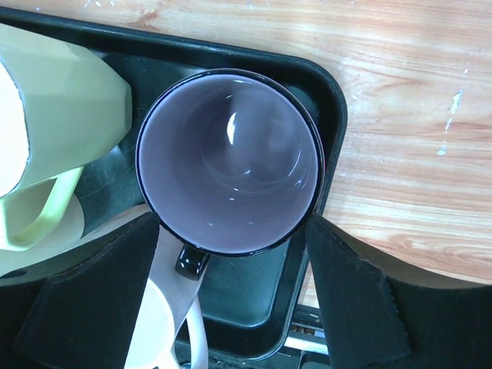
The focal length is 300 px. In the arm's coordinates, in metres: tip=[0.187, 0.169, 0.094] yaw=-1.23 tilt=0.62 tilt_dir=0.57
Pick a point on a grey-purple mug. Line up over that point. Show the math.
Grey-purple mug: at (229, 164)
Where the gripper would land: (247, 189)
Error right in the picture ≈ -0.014 m
Error up in the picture ≈ 0.015 m
Picture right, in the arm's axes = (cos(yaw), sin(yaw)) = (cos(-1.23), sin(-1.23)) = (0.334, -0.942)
Picture up, in the arm's axes = (-sin(yaw), cos(yaw)) = (0.942, 0.334)
Move = error right × picture right + error up × picture up = -0.014 × (0.334, -0.942) + 0.015 × (0.942, 0.334) = (0.009, 0.018) m
Goal = tip + move = (0.187, 0.169) + (0.009, 0.018) = (0.196, 0.187) m
Distance to move = √(0.009² + 0.018²) = 0.02012 m
Lined up to begin with (within 0.02 m)? 0.02012 ≥ 0.02, so no
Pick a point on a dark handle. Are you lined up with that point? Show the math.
Dark handle: at (192, 260)
Where the gripper would land: (247, 189)
Error right in the picture ≈ -0.026 m
Error up in the picture ≈ -0.030 m
Picture right, in the arm's axes = (cos(yaw), sin(yaw)) = (cos(-1.23), sin(-1.23)) = (0.334, -0.942)
Picture up, in the arm's axes = (-sin(yaw), cos(yaw)) = (0.942, 0.334)
Move = error right × picture right + error up × picture up = -0.026 × (0.334, -0.942) + (-0.030) × (0.942, 0.334) = (-0.037, 0.014) m
Goal = tip + move = (0.187, 0.169) + (-0.037, 0.014) = (0.150, 0.183) m
Distance to move = √((-0.037)² + 0.014²) = 0.040 m
Lined up (within 0.02 m)? 0.040 ≥ 0.02, so no
